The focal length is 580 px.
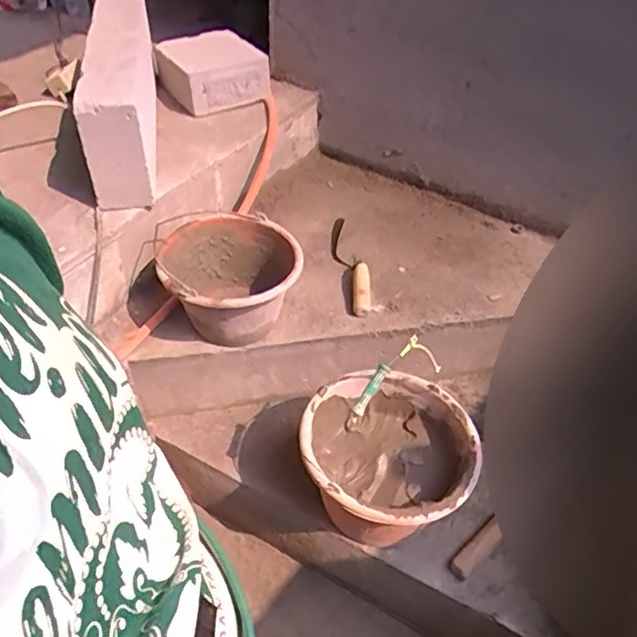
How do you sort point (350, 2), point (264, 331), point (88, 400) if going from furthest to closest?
point (350, 2), point (264, 331), point (88, 400)

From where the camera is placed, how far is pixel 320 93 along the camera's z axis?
1.388m

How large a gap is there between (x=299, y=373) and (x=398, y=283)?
0.278 m

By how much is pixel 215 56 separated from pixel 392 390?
2.842ft

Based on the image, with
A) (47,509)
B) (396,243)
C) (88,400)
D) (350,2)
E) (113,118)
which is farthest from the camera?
(396,243)

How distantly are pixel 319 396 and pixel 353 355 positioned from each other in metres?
0.180

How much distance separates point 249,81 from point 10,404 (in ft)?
4.045

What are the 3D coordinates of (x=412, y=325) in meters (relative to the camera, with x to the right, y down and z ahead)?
(0.183, 0.014, 1.134)

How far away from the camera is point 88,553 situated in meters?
0.231

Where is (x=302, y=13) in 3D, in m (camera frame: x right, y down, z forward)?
(-0.036, -0.660, 1.260)

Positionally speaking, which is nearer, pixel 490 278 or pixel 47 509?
pixel 47 509

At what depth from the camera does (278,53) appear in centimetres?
134.8

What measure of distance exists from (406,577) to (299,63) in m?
1.108

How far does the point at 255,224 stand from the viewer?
1.077 m

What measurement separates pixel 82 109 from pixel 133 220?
0.214 metres

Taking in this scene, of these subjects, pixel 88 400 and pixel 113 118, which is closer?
pixel 88 400

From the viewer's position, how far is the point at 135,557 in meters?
0.267

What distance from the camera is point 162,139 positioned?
119.7 centimetres

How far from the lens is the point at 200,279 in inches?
44.36

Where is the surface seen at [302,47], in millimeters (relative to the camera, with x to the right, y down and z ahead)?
(-37, -614, 1318)

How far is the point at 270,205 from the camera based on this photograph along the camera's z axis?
4.571 feet

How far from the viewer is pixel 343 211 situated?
1.377m

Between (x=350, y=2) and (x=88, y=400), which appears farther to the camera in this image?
(x=350, y=2)
